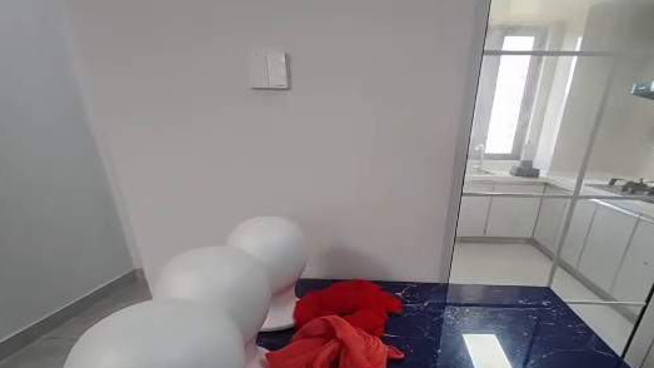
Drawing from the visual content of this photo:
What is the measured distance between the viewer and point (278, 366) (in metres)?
0.551

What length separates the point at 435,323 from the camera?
734mm

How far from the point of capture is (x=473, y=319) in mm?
746

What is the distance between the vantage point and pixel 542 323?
2.349ft

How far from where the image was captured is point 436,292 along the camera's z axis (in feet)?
2.982

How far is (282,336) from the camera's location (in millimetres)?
707

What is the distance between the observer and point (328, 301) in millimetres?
791

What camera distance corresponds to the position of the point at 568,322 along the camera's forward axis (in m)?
0.720

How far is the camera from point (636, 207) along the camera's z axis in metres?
2.080
